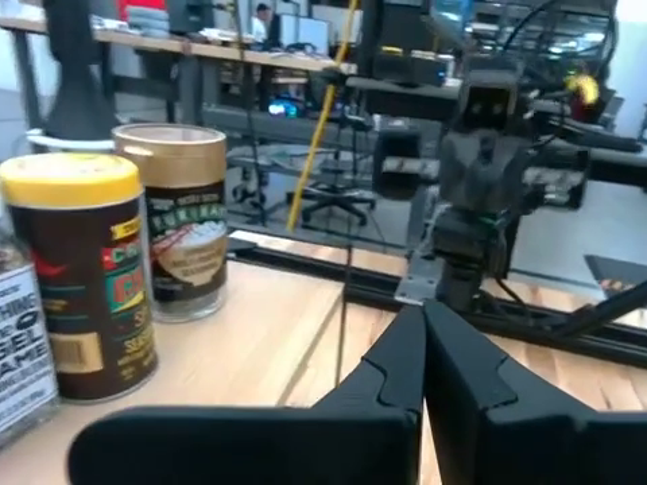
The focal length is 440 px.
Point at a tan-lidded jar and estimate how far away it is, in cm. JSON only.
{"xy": [177, 152], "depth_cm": 23.3}
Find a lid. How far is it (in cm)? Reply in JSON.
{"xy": [64, 181], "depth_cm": 16.6}
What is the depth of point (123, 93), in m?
3.103
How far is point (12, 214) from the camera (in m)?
0.162
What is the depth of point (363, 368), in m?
0.070
